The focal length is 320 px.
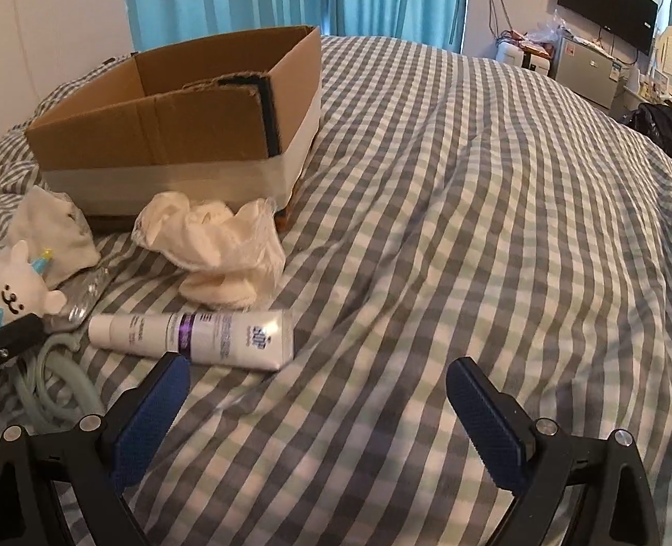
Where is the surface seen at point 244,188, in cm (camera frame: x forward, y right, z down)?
(18.1, -5.5, -5.0)

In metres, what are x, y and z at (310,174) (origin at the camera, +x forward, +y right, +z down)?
(0.255, -0.021, -0.081)

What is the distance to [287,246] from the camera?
209 millimetres

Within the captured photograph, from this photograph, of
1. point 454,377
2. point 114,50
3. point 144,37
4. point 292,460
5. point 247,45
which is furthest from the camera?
point 144,37

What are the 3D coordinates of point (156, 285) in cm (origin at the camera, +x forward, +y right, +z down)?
(17.6, -11.1, 0.8)

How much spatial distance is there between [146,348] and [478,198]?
217mm

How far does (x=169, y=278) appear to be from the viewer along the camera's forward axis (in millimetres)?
183

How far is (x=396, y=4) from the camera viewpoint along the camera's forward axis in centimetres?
153.6

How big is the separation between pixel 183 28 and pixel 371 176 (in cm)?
110.9

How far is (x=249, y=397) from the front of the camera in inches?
5.44

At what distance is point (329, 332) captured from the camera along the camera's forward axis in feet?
0.53

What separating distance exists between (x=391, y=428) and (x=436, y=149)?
223mm

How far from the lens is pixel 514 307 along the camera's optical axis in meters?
0.15

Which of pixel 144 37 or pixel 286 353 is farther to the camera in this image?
pixel 144 37

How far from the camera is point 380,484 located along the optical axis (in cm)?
10.7

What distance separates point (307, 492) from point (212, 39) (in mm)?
373

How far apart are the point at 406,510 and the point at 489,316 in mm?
101

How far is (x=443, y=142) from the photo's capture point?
0.853 feet

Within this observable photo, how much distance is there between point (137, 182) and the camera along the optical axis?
0.17m

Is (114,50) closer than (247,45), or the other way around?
(247,45)

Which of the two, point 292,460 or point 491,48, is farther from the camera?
point 491,48

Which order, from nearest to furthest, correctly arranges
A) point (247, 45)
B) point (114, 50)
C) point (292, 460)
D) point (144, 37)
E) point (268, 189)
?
point (292, 460)
point (268, 189)
point (247, 45)
point (114, 50)
point (144, 37)

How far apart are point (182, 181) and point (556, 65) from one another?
1876 mm
